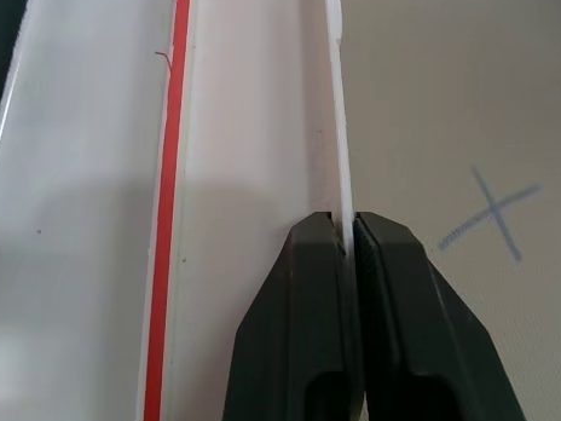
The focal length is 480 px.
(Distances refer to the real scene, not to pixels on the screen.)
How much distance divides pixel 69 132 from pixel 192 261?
4.8cm

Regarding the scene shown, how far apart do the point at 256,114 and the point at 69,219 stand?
52 millimetres

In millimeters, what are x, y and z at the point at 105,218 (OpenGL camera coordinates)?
(-40, -2, -113)

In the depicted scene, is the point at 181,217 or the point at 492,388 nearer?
the point at 492,388

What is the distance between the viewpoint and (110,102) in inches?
4.97

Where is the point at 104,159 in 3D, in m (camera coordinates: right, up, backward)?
(-0.043, 0.013, -0.119)

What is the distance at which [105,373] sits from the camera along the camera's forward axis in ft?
0.322

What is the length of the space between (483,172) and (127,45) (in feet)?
0.334

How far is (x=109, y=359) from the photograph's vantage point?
0.099 meters

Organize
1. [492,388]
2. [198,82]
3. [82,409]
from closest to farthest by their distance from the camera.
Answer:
[492,388] < [82,409] < [198,82]

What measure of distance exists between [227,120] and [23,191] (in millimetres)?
51

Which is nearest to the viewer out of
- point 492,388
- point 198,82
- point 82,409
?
point 492,388

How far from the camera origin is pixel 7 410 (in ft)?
0.321

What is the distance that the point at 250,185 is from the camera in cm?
11.6

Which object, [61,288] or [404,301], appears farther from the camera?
[61,288]

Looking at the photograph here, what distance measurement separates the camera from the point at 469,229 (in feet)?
0.361

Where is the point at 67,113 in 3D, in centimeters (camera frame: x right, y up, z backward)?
(-5.4, 2.5, -12.5)

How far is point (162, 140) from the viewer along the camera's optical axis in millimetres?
118

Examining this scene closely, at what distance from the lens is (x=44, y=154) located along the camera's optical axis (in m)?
0.120

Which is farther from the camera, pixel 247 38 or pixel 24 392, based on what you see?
pixel 247 38

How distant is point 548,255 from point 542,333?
19mm

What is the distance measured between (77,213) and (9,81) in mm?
44

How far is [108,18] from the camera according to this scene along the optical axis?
137mm
